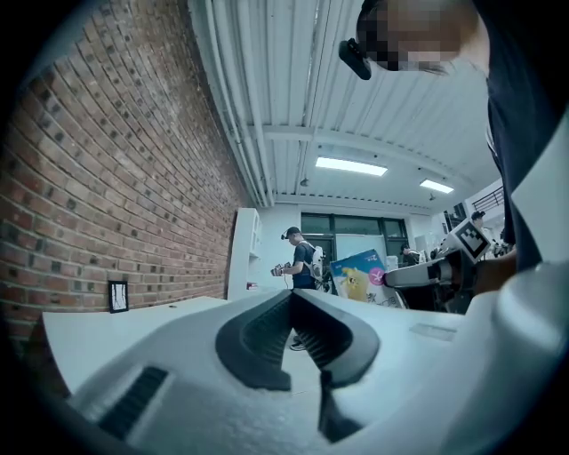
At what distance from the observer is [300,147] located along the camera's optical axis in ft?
6.705

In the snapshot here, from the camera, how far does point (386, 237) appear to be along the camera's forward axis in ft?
11.771

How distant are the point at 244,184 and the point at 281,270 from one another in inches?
65.68

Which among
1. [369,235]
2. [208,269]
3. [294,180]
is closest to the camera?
[208,269]

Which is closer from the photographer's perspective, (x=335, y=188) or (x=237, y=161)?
(x=237, y=161)

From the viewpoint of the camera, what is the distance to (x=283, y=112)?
149.3 cm

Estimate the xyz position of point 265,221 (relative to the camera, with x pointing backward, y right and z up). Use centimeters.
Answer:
(-321.1, -56.9, 6.9)

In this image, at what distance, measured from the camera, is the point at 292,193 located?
3.467 m

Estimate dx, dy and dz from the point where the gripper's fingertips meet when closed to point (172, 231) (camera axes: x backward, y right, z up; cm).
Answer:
(-65.5, -82.5, 0.5)

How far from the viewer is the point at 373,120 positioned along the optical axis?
142.2 centimetres

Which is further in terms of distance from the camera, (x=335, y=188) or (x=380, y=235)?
(x=380, y=235)

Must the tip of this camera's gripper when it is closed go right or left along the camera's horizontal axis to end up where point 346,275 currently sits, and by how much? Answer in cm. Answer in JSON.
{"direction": "right", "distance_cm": 8.3}

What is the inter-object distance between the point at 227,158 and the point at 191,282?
1477 mm

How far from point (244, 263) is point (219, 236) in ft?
1.628

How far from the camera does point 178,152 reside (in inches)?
28.82

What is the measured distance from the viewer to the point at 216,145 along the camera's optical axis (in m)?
1.236

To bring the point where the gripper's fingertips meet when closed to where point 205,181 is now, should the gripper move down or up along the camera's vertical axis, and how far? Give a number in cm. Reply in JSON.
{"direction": "up", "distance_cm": 47.1}

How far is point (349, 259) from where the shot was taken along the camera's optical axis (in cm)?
20.7

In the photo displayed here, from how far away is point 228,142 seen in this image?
5.027ft

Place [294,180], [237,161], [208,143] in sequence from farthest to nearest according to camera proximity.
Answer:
[294,180] → [237,161] → [208,143]

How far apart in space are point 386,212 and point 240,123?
4224mm

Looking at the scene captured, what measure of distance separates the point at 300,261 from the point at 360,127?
2.073 metres

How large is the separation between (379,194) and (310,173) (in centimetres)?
203.6

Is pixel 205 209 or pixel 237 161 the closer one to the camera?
pixel 205 209

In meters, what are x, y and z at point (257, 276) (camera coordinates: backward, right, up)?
(-2.321, -0.575, -0.957)

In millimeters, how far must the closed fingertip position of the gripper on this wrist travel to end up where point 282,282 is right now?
2888

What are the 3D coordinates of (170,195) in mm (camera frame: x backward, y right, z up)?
(-728, -807, 201)
